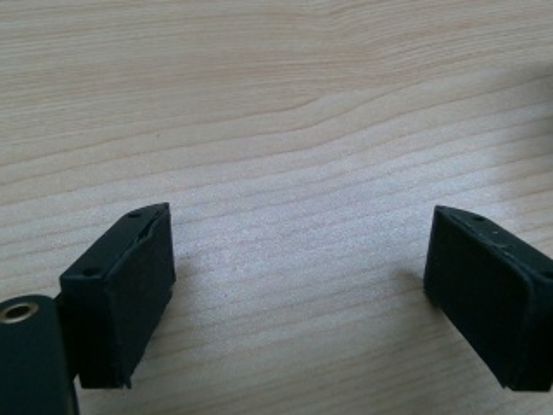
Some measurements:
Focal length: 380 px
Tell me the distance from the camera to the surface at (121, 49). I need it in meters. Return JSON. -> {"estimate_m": 0.149}
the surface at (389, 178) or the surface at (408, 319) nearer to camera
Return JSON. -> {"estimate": "surface at (408, 319)"}
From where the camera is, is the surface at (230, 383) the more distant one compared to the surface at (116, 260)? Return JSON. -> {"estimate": true}
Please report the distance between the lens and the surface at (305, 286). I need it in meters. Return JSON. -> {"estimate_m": 0.105}
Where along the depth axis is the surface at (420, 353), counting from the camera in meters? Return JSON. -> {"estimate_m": 0.098}
